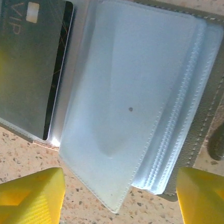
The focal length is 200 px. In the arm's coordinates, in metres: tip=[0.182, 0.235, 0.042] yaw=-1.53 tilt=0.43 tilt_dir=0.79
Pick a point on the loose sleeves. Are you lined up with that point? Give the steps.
Loose sleeves: at (126, 105)
Where the gripper would land: (130, 159)
Offset right in the picture ≈ -0.002 m
Offset up in the picture ≈ 0.030 m
Picture right, in the arm's axes = (cos(yaw), sin(yaw)) = (cos(-1.53), sin(-1.53)) = (0.041, -0.999)
Picture up, in the arm's axes = (-sin(yaw), cos(yaw)) = (0.999, 0.041)
Move = offset right × picture right + offset up × picture up = -0.002 × (0.041, -0.999) + 0.030 × (0.999, 0.041) = (0.030, 0.003) m
New position = tip + move = (0.182, 0.235) + (0.030, 0.003) = (0.212, 0.238) m
Distance to move = √(0.030² + 0.003²) = 0.030 m
Lined up (within 0.02 m)? 0.030 ≥ 0.02, so no
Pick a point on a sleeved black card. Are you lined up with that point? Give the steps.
Sleeved black card: at (29, 64)
Where the gripper would land: (130, 159)
Offset right in the picture ≈ -0.065 m
Offset up in the picture ≈ 0.053 m
Picture right, in the arm's axes = (cos(yaw), sin(yaw)) = (cos(-1.53), sin(-1.53)) = (0.041, -0.999)
Picture up, in the arm's axes = (-sin(yaw), cos(yaw)) = (0.999, 0.041)
Move = offset right × picture right + offset up × picture up = -0.065 × (0.041, -0.999) + 0.053 × (0.999, 0.041) = (0.050, 0.067) m
New position = tip + move = (0.182, 0.235) + (0.050, 0.067) = (0.232, 0.302) m
Distance to move = √(0.050² + 0.067²) = 0.084 m
Lined up (within 0.02 m)? 0.084 ≥ 0.02, so no
